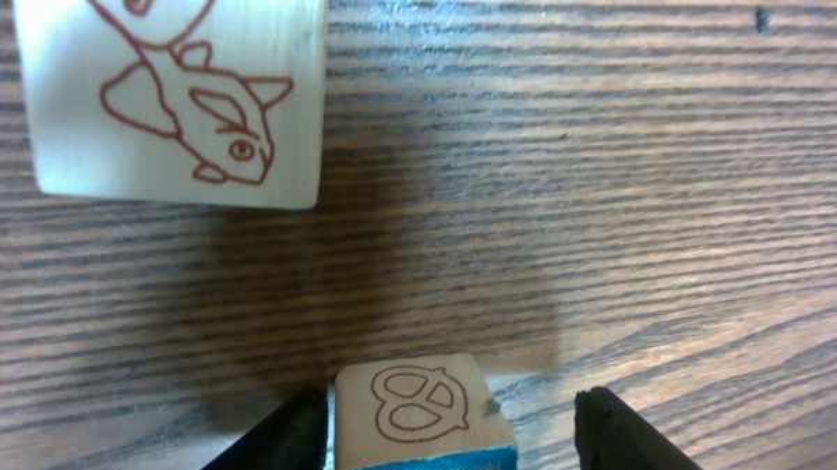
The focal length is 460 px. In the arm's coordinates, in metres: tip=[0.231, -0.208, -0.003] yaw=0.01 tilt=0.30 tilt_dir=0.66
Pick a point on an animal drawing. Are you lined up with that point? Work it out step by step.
Animal drawing: at (184, 99)
Going straight down, the gripper lands at: (443, 412)
Gap right in the image ≈ -0.034 m
Gap up in the image ≈ 0.060 m
Image right, in the arm's axes = (cos(yaw), sin(yaw)) = (cos(0.01), sin(0.01)) = (1.000, 0.010)
Image up, in the arm's axes = (-sin(yaw), cos(yaw)) = (-0.010, 1.000)
Move = gap right * image right + gap up * image up = -0.034 * (1.000, 0.010) + 0.060 * (-0.010, 1.000) = (-0.035, 0.060) m
New position = tip + move = (0.231, -0.208) + (-0.035, 0.060) = (0.196, -0.148) m
Distance to move = sqrt((-0.035)^2 + 0.060^2) = 0.069 m
Lined up (within 0.02 m)? 0.069 >= 0.02, so no
